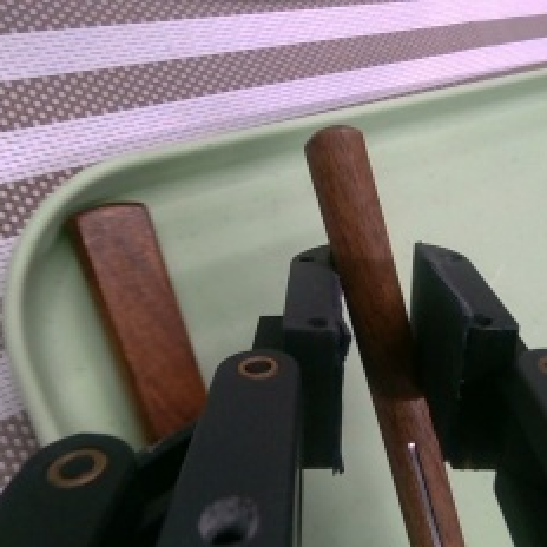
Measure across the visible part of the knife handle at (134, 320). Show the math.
Actual size ≈ 1.4 cm
Edges: (107, 329), (177, 306)
Size in pixels = √((177 − 107)² + (329 − 306)²) = 74 px
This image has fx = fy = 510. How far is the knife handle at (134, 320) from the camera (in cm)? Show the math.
Distance = focal length × actual size / size in pixels = 510 × 1.4 / 74 = 9.6 cm
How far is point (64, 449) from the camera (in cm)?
6.1
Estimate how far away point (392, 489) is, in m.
0.136
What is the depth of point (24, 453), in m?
0.100
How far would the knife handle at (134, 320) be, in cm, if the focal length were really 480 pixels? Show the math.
Distance = focal length × actual size / size in pixels = 480 × 1.4 / 74 = 9.1 cm
